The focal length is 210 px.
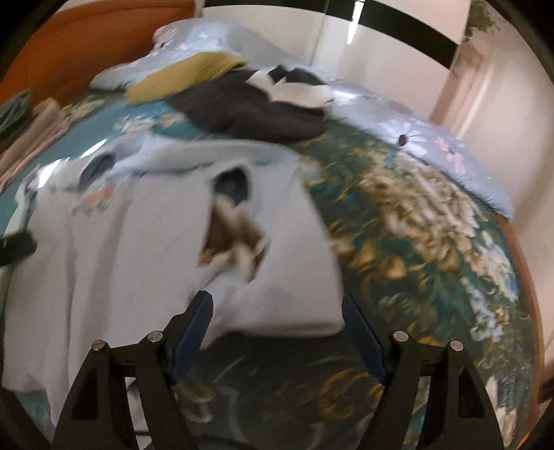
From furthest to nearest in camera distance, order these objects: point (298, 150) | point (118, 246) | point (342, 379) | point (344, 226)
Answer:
point (298, 150)
point (344, 226)
point (118, 246)
point (342, 379)

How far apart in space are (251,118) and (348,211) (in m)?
0.226

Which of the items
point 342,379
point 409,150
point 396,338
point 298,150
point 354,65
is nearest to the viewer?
point 396,338

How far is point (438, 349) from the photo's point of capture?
0.200 ft

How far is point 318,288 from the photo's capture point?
0.580 feet

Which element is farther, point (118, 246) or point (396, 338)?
point (118, 246)

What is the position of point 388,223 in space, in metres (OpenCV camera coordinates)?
(0.153, -0.020, 0.261)

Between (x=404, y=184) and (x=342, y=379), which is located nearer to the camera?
(x=342, y=379)

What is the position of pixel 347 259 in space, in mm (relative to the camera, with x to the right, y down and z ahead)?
(73, 22, 210)

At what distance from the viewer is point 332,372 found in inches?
5.44

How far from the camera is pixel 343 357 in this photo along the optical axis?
0.482 ft

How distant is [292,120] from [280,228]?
10.68 inches

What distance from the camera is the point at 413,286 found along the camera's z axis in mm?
202

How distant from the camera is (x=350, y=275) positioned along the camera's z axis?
199mm

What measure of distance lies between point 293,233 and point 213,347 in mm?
129

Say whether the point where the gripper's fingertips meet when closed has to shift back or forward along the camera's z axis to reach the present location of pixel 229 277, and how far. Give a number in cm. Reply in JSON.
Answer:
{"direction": "forward", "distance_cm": 4.9}

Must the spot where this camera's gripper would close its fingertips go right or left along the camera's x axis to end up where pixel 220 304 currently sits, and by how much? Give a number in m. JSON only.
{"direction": "left", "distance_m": 0.047}

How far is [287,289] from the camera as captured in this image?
0.569ft

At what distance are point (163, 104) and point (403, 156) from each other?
653 mm

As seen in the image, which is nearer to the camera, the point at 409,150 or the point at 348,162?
the point at 348,162

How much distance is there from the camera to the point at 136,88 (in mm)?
399

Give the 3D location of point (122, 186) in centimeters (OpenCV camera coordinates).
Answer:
(-20.5, -6.9, 22.2)

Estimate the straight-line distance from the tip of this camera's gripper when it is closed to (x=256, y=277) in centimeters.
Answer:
5.5

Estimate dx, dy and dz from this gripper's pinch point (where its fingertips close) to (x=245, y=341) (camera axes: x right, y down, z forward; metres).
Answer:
(-0.025, 0.042, 0.017)

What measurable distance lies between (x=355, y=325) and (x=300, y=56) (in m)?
1.845

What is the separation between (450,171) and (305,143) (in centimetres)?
47.0

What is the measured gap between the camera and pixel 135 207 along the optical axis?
206 mm
